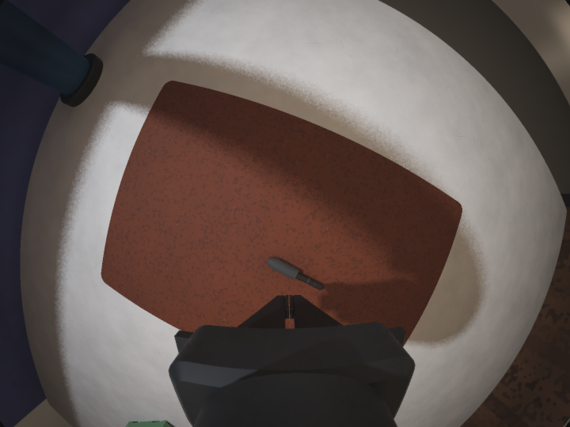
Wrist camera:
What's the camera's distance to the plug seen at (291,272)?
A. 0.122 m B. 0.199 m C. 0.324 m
B

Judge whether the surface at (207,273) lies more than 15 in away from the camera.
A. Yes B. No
B

